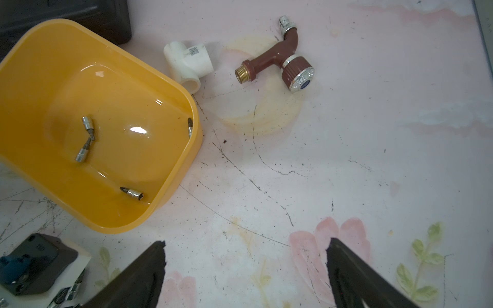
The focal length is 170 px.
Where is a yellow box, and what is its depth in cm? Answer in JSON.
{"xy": [69, 77], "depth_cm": 25.6}
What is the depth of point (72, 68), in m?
0.254
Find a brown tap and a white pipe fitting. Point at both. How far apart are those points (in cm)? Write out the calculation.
Brown tap: at (296, 68), depth ≈ 22.2 cm
White pipe fitting: at (189, 61), depth ≈ 22.8 cm
Gap across the image ≈ 14.1 cm
Depth gap = 22.8 - 22.2 = 0.6 cm
Distance = √(gap across the image² + depth gap²) = √(14.1² + 0.6²) = 14.1 cm
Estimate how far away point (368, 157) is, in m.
0.239
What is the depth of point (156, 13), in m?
0.282
